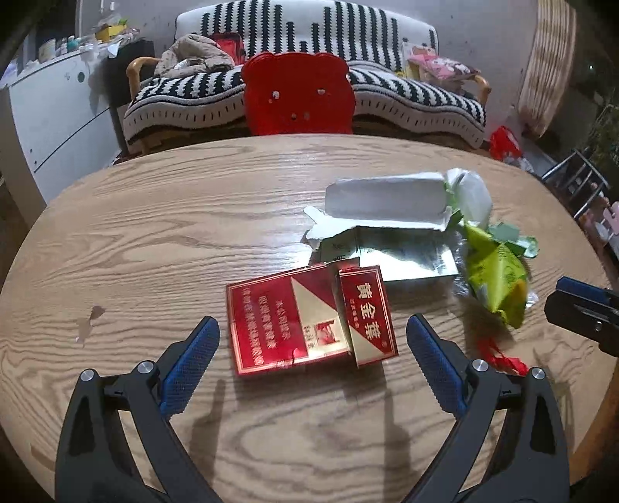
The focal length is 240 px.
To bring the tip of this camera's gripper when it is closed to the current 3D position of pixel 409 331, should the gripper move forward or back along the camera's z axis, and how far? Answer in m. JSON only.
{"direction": "back", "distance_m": 0.022}

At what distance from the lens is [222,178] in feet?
0.836

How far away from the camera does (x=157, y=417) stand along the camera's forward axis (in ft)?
0.141

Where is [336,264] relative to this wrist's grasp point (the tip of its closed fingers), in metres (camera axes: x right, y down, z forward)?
(0.015, -0.027, 0.006)

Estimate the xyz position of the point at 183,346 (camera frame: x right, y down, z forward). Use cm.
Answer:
(-5.1, 3.9, 8.1)

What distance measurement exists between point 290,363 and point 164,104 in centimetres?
96.3

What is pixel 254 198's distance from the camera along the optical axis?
0.234 meters

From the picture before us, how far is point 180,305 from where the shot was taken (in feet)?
0.503

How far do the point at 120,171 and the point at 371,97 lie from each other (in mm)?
835

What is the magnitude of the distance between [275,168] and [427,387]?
26.9cm

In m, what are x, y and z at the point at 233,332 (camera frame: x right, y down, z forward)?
(-0.042, 0.045, 0.121)

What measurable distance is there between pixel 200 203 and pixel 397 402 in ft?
0.807

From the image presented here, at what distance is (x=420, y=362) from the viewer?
0.301 feet

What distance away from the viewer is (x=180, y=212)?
21.6 centimetres

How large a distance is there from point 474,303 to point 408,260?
79mm

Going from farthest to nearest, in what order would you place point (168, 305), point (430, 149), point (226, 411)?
1. point (430, 149)
2. point (168, 305)
3. point (226, 411)

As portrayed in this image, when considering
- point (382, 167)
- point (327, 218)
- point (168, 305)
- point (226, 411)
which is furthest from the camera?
point (382, 167)

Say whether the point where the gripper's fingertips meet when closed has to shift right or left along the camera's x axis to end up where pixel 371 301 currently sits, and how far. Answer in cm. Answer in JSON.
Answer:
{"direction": "right", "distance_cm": 3.4}

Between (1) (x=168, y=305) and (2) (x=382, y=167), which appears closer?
(1) (x=168, y=305)

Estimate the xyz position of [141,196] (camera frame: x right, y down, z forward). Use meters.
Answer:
(-0.209, -0.068, 0.233)

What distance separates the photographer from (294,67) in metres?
0.492

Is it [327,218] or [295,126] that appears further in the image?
[295,126]

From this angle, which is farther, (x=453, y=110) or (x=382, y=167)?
(x=453, y=110)

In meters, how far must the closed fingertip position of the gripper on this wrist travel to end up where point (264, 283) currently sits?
0.031

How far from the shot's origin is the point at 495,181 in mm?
326

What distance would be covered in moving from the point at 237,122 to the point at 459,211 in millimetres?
844

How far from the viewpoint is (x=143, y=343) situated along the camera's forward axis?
0.426 feet
